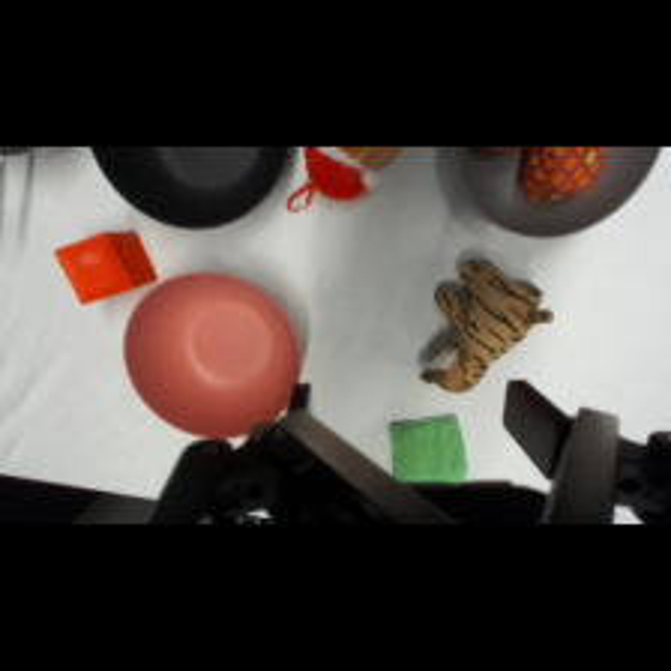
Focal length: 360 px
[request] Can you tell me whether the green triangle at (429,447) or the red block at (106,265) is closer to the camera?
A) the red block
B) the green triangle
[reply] A
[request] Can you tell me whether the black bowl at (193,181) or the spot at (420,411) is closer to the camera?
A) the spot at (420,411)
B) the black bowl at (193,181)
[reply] B
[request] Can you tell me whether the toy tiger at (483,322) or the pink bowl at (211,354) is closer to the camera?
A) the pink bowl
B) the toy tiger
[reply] B
